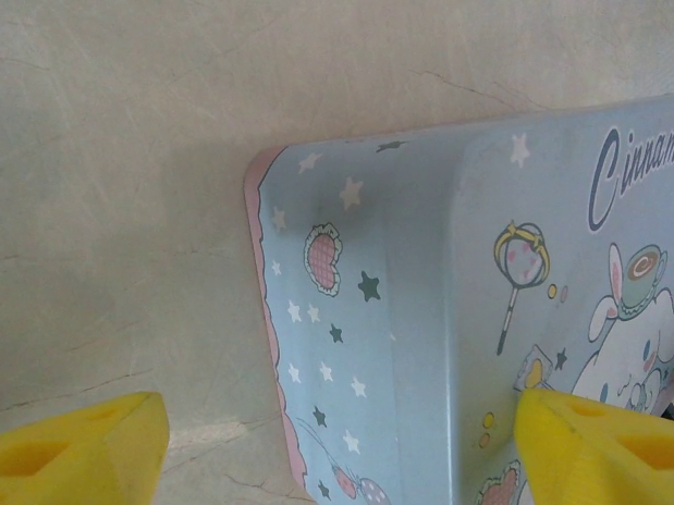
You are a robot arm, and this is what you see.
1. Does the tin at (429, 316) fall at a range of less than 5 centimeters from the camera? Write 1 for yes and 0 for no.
0
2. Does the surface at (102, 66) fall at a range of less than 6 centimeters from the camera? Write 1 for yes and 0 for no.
0
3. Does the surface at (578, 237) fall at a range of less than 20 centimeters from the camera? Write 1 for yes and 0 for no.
1
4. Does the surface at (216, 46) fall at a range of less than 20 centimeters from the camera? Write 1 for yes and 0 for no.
1
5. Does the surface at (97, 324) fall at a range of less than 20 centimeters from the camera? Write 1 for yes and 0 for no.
1
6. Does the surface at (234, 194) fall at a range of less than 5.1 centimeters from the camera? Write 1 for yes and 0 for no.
0
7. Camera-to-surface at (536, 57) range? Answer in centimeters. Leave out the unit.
20.9
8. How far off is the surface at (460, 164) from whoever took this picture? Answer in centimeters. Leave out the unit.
6.4
